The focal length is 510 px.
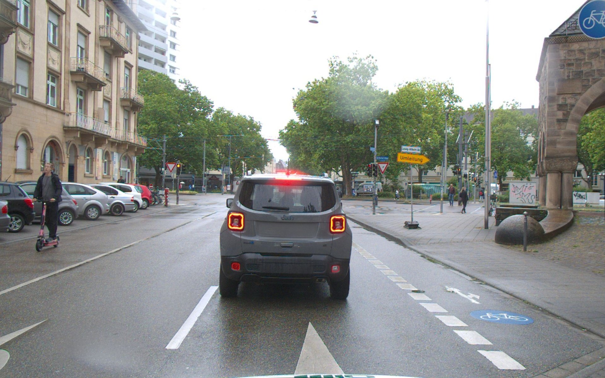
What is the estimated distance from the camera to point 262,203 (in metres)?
6.55

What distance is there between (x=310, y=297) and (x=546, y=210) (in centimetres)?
1526

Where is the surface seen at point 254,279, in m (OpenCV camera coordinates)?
(-0.66, 1.12, 6.36)

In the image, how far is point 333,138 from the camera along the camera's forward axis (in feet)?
246

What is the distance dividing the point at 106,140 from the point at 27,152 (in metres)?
9.83

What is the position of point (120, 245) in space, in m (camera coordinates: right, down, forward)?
(-4.78, 1.45, 13.00)

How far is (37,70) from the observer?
95.0 feet

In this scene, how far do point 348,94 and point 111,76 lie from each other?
3947 cm

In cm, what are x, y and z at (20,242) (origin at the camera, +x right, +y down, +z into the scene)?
(-791, 148, 1403)

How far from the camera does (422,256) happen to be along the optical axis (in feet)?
39.2

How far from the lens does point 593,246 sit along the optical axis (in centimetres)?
1254

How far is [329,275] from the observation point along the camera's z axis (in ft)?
21.1

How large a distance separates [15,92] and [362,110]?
167 feet

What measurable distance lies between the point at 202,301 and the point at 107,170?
37.8m

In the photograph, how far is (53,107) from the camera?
103 feet

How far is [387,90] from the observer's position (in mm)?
72970

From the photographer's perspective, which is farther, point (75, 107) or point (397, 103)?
point (397, 103)

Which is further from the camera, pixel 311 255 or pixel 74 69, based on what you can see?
pixel 74 69

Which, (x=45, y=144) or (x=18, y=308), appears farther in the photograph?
(x=45, y=144)

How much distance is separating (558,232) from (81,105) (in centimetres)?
3245

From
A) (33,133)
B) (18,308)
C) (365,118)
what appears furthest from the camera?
(365,118)

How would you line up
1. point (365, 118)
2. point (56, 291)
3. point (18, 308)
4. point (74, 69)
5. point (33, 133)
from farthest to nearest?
1. point (365, 118)
2. point (74, 69)
3. point (33, 133)
4. point (56, 291)
5. point (18, 308)

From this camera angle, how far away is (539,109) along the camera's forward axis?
24.2 metres
